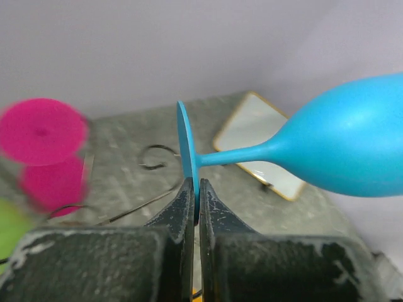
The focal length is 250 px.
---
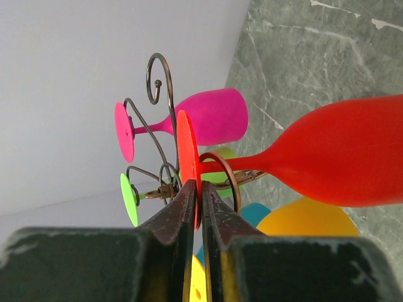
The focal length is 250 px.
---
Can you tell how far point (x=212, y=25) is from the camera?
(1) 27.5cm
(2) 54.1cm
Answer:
2
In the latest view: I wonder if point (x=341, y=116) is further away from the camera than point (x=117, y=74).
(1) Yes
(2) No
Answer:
2
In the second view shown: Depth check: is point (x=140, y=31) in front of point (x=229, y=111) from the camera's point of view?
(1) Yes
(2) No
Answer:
2
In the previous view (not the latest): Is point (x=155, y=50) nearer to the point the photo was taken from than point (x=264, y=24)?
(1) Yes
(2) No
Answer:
1
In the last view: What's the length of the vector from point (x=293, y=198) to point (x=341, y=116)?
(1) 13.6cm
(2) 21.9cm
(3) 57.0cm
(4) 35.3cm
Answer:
4
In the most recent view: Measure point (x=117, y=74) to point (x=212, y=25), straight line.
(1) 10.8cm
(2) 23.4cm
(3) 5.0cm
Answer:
2
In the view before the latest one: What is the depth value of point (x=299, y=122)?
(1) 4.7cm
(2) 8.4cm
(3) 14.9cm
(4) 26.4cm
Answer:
3
